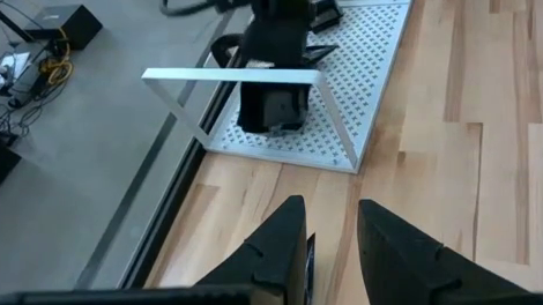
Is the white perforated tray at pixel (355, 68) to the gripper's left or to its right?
Right
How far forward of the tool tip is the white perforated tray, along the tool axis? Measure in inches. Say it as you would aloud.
Seventeen inches
